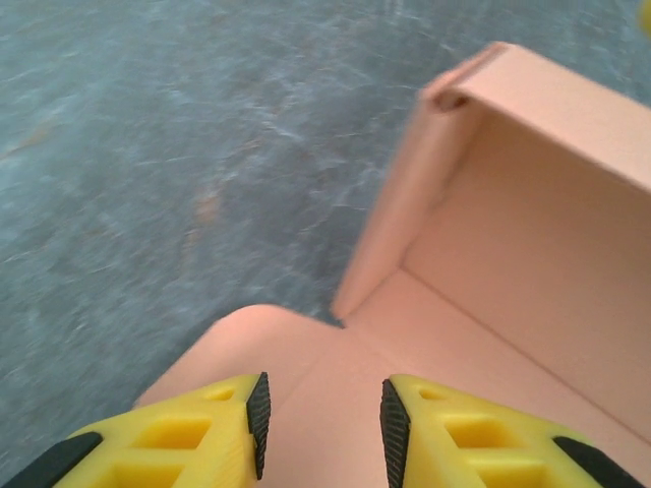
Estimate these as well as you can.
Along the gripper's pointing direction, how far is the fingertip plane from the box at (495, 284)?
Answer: 5.9 cm
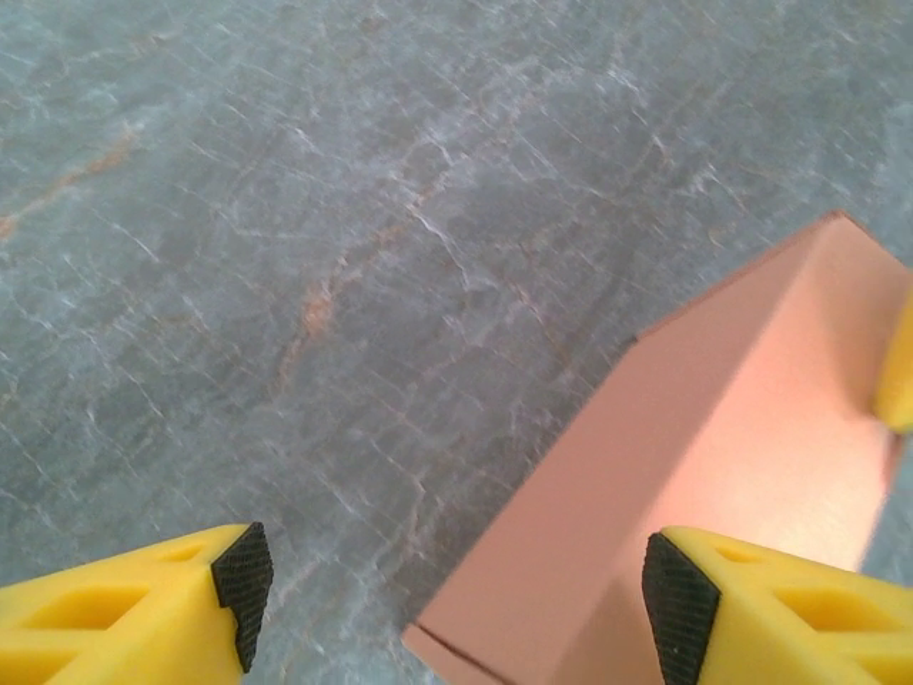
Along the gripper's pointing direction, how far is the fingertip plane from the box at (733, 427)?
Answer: 3.3 cm
